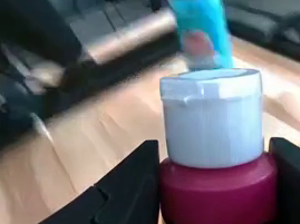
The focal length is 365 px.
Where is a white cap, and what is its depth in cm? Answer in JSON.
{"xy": [208, 117], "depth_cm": 8.8}
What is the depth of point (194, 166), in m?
0.09
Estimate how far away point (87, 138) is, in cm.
44.4
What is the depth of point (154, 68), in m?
0.55
